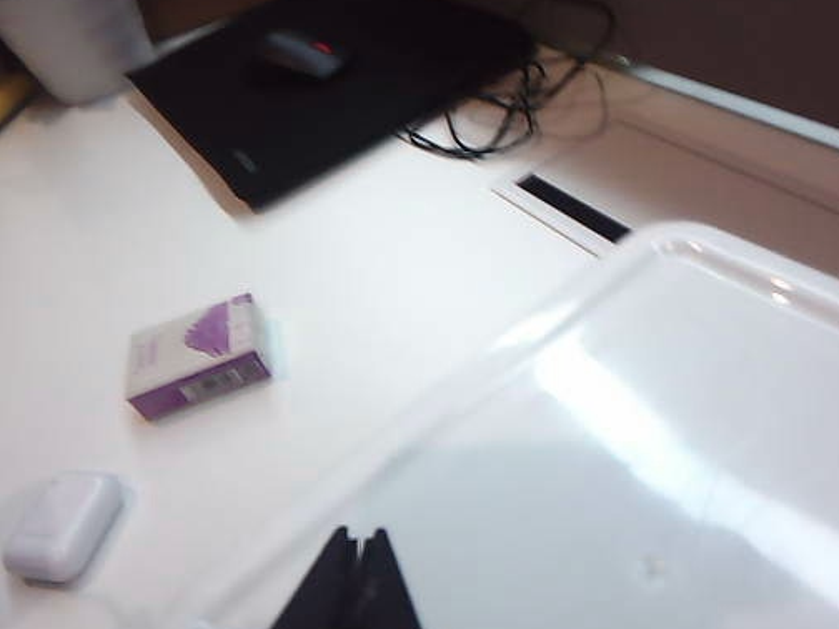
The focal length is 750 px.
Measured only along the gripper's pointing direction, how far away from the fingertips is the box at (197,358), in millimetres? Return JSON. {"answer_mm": 270}
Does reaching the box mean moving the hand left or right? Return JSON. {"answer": "left"}
